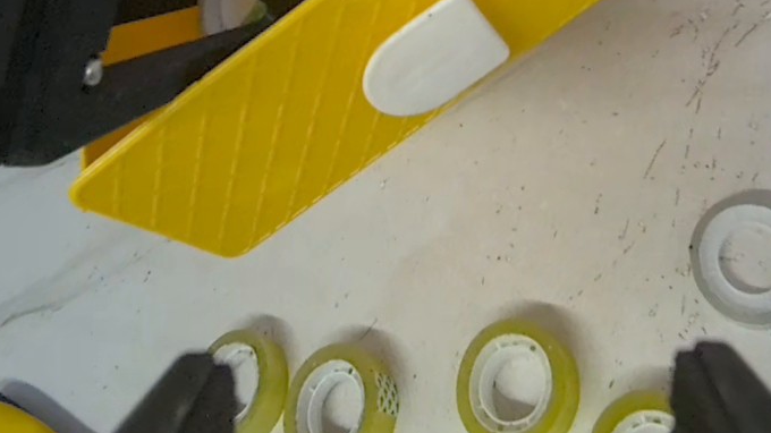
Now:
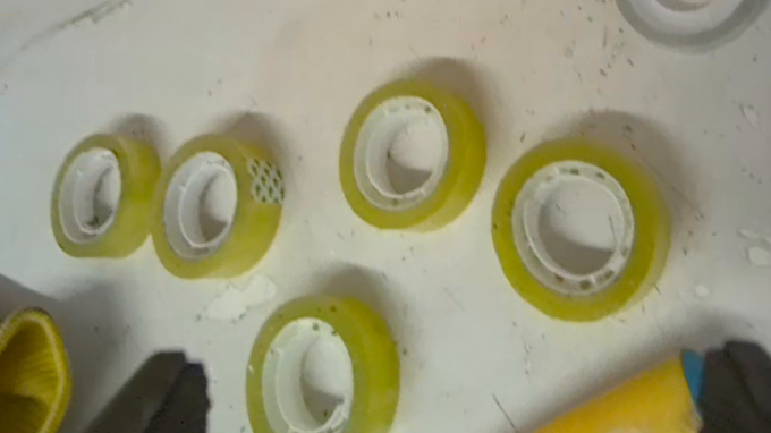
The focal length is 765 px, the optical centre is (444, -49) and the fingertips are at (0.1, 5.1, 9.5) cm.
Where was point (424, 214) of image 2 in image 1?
out of view
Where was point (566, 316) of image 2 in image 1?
out of view
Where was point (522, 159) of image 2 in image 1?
[613, 403]
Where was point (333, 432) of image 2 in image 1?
out of view
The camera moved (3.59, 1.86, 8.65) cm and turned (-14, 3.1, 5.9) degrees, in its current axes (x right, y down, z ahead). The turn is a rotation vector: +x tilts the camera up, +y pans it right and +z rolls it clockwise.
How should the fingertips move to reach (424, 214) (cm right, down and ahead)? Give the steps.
Same point in image 1: out of view, so can't triangulate
Estimated depth ≈ 24.2 cm
Right of the camera ≈ -0.6 cm
Down from the camera ≈ 7.8 cm
From the fingertips = (right, down, depth) − fingertips = (-0.6, 7.8, 24.2) − (0.1, 5.1, 9.5) = (-0.7, 2.7, 14.7) cm
Between the fingers? no
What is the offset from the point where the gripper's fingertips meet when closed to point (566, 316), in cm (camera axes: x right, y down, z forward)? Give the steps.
Same point in image 1: out of view, so can't triangulate
Estimated depth ≈ 21.3 cm
Right of the camera ≈ 3.4 cm
Down from the camera ≈ 9.5 cm
From the fingertips = (right, down, depth) − fingertips = (3.4, 9.5, 21.3) − (0.1, 5.1, 9.5) = (3.3, 4.4, 11.8) cm
Between the fingers? no
